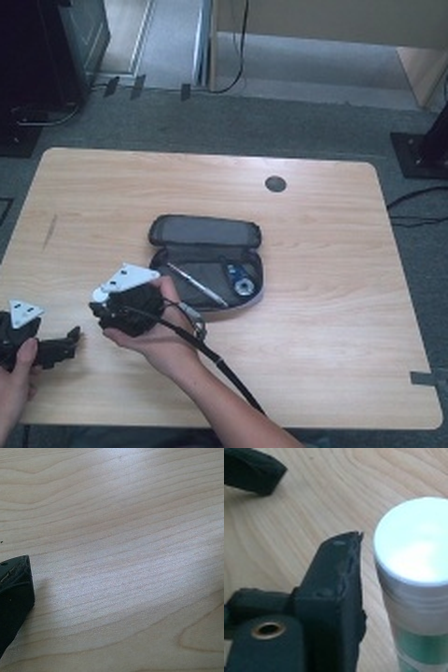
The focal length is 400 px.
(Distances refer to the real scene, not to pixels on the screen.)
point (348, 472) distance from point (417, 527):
16.4 cm
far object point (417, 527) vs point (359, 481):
point (359, 481)
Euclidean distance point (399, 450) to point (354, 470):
3.3 cm
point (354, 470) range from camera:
24.6 cm
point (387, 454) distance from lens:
25.0 cm
